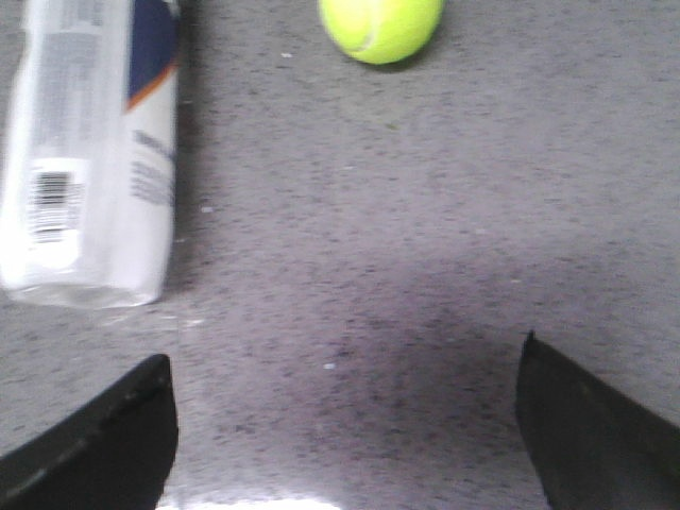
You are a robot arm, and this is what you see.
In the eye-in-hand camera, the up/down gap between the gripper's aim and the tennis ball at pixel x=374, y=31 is eight centimetres up.
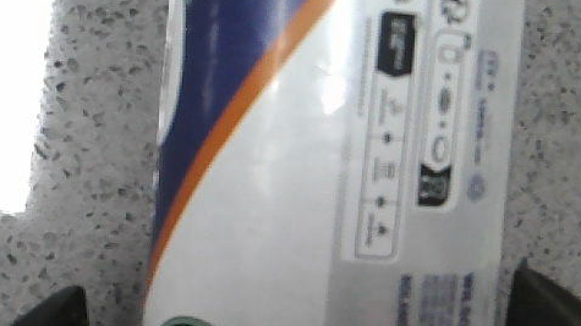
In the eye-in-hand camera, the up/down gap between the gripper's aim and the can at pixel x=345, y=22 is six centimetres up.
